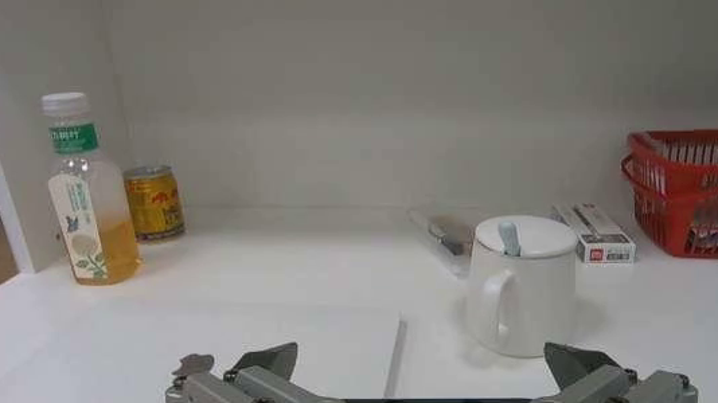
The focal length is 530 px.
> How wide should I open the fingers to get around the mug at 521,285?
approx. 3.6 inches
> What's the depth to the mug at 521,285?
approx. 16.4 inches
